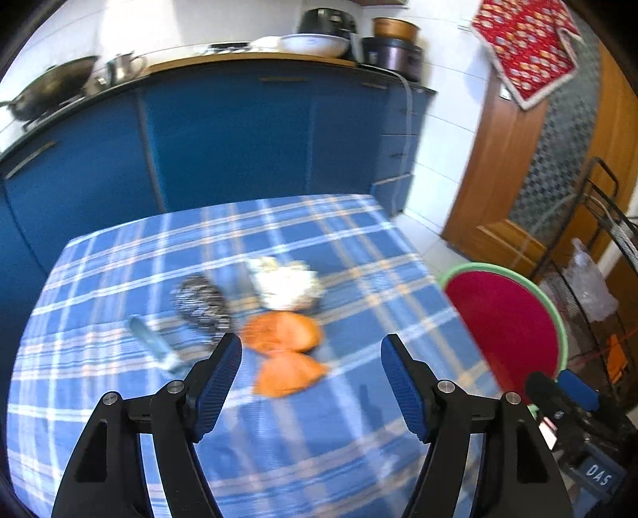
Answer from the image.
Looking at the checked tablecloth at pixel (339,438) and pixel (367,205), what sits nearer the lens is the checked tablecloth at pixel (339,438).
Looking at pixel (187,266) and the orange wrapper at pixel (285,351), what sits nearer the lens is the orange wrapper at pixel (285,351).
Looking at pixel (293,414) and pixel (457,206), what sits nearer the lens is pixel (293,414).
